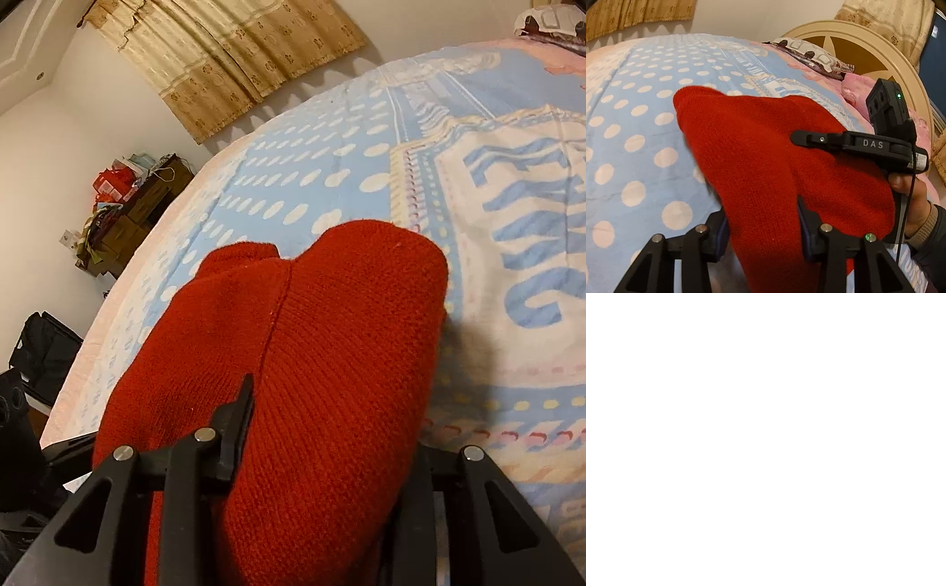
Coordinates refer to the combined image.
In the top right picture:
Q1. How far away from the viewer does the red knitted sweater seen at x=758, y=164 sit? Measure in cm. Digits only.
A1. 11.7

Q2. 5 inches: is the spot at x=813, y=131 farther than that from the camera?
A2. yes

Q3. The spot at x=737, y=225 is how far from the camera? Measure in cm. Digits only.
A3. 8.8

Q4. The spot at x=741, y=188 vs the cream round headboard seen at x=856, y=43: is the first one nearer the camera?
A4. yes

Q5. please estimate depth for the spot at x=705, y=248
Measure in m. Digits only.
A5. 0.060

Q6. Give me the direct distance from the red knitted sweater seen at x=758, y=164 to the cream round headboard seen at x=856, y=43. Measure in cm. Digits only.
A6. 127.9

